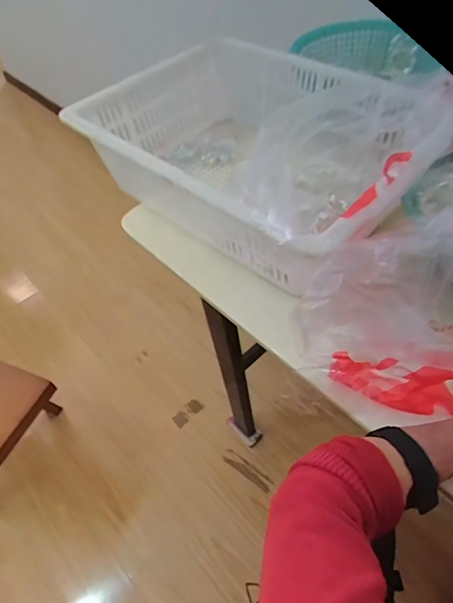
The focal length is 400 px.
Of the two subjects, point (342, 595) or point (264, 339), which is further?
point (264, 339)

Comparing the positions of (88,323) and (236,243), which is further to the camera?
(88,323)

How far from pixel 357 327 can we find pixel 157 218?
14.75 inches

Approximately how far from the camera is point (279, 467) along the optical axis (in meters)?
1.188

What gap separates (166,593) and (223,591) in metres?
0.143

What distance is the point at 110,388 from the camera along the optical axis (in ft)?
4.649

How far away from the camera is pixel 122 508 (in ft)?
3.738

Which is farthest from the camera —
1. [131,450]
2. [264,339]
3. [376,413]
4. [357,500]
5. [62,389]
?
[62,389]

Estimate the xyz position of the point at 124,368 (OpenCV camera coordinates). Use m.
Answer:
(-0.371, 0.245, 1.465)

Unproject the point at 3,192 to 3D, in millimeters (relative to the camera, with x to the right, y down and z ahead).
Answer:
(-1137, -554, 2114)

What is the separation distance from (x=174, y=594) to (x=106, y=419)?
1.846ft

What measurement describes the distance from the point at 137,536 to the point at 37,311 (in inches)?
37.77

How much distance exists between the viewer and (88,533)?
1.100 m

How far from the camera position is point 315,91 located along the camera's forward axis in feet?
2.215

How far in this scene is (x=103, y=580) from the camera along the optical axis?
3.376 ft

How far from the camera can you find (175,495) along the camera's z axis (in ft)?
3.809

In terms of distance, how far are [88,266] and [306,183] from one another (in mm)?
1375

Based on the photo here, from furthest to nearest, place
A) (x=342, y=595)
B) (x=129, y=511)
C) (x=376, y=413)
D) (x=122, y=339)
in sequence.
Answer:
1. (x=122, y=339)
2. (x=129, y=511)
3. (x=376, y=413)
4. (x=342, y=595)

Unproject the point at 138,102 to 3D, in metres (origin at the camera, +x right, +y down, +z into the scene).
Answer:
(-0.150, -0.337, 0.703)

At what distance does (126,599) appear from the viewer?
99.9 cm

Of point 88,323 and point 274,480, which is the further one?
point 88,323

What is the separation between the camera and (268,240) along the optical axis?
0.424 meters

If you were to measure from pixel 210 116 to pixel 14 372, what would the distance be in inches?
26.97
